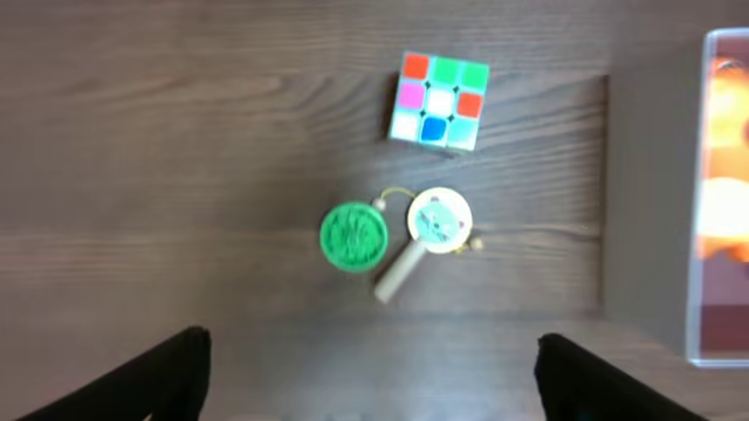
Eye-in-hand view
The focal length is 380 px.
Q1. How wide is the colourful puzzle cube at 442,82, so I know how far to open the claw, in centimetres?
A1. 5.5

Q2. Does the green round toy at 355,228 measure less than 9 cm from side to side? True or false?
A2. True

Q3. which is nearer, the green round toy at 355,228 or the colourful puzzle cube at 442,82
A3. colourful puzzle cube

